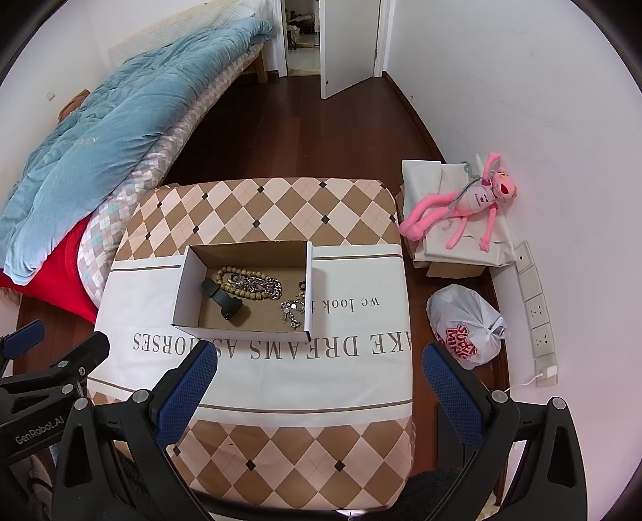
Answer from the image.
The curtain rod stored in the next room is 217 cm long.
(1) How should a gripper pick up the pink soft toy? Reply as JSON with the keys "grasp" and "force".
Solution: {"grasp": "close around the torso rather than a thin limb", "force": "gentle"}
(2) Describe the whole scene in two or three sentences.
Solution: A bedroom with a dark wooden floor has a table in the middle, covered with a diamond-patterned cloth, and an open box of bracelets and similar accessories sits on it. A bed with a blue cover is on the left, and a pink soft toy and a white plastic bag are on the right. Black robotic grippers reach in from the lower edge, and a door stands open at the back.
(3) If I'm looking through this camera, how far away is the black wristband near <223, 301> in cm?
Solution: 31.0 cm
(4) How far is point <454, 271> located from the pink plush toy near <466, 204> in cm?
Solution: 22.9 cm
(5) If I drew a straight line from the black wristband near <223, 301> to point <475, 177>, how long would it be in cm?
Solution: 84.3 cm
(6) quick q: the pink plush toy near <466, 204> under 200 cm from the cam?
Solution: yes
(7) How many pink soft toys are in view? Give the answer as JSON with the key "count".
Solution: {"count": 1}
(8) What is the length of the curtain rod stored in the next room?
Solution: The curtain rod is 217 cm long.
